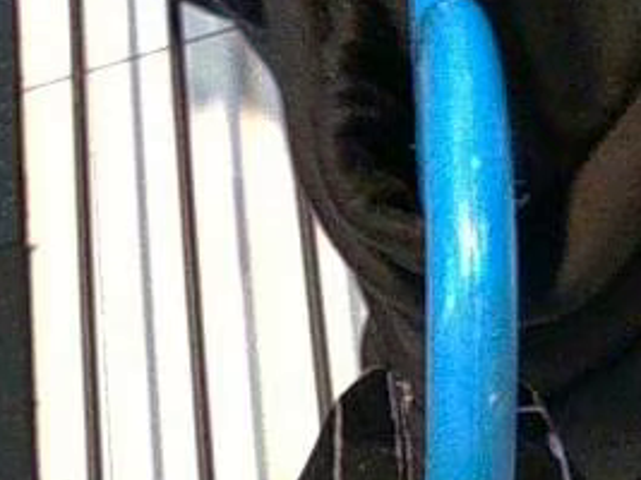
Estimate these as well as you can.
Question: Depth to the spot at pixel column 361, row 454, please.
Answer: Maybe 3.3 in.

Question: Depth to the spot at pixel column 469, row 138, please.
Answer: Maybe 3.0 in.

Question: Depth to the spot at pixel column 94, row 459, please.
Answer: Maybe 36.8 in.

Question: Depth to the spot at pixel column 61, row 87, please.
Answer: Maybe 41.4 in.

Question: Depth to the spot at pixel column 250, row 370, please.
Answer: Maybe 35.8 in.

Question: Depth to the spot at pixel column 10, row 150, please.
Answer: Maybe 41.3 in.

